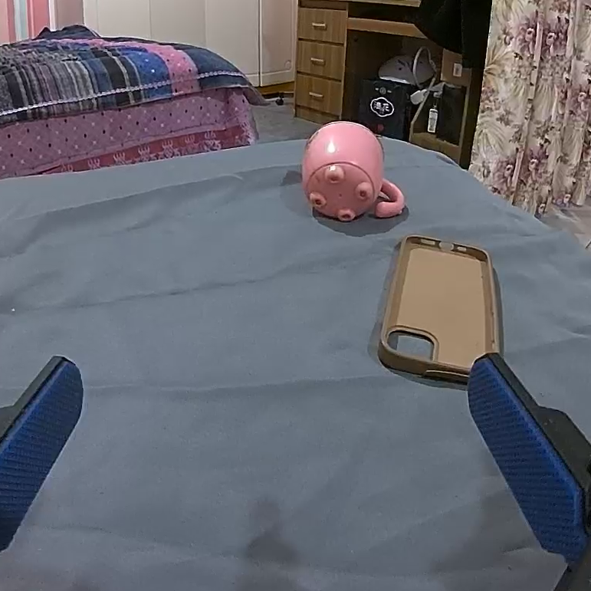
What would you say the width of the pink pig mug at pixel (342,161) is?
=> 3.0 inches
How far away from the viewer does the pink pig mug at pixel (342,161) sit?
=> 15.8 inches
